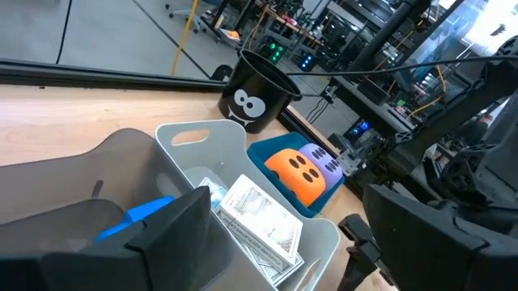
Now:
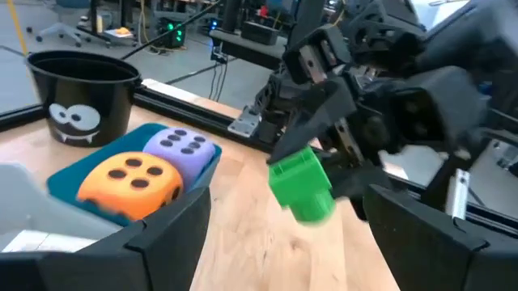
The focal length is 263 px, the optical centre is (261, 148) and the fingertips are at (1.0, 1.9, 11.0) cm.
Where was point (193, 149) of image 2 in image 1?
[332, 168]
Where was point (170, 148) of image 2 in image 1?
[318, 160]
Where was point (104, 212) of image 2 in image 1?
[282, 185]
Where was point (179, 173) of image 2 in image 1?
[325, 182]
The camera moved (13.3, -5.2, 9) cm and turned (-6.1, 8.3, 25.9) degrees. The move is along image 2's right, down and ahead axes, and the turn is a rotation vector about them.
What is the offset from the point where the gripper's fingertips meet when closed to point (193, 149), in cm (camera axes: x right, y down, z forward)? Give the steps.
Same point in image 1: (332, 168)
Lens distortion: small
Without the rotation = (332, 168) rotated by (6.1, -8.3, -25.9) degrees = (289, 117)
Parallax in x = 289 − 193 = 96 px
Pixels from centre = 289 − 261 = 28 px
Depth = (focal length × move right − pixels from centre × move ahead) / parallax = (263 × 13.3 − 28 × 9) / 96 = (3497.9 − 252) / 96 = 3245.9 / 96 = 33.8 cm
Right of the camera = (x − centre x) × depth / focal length = (193 − 261) × 33.8 / 263 = -8.7 cm
Down from the camera = (y − centre y) × depth / focal length = (149 − 148) × 33.8 / 263 = 0.1 cm
From the fingertips = (right, down, depth) − fingertips = (-8.7, 0.1, 33.8) − (1.0, 1.9, 11.0) = (-9.7, -1.8, 22.8) cm
Between the fingers? no
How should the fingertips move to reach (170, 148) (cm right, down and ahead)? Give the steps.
Same point in image 1: (318, 160)
Lens distortion: small
Without the rotation = (318, 160) rotated by (6.1, -8.3, -25.9) degrees = (274, 116)
Parallax in x = 274 − 170 = 104 px
Pixels from centre = 274 − 261 = 13 px
Depth = (focal length × move right − pixels from centre × move ahead) / parallax = (263 × 13.3 − 13 × 9) / 104 = (3497.9 − 117) / 104 = 3380.9 / 104 = 32.5 cm
Right of the camera = (x − centre x) × depth / focal length = (170 − 261) × 32.5 / 263 = -11.2 cm
Down from the camera = (y − centre y) × depth / focal length = (148 − 148) × 32.5 / 263 = 0.0 cm
From the fingertips = (right, down, depth) − fingertips = (-11.2, 0.0, 32.5) − (1.0, 1.9, 11.0) = (-12.2, -1.9, 21.5) cm
Between the fingers? no
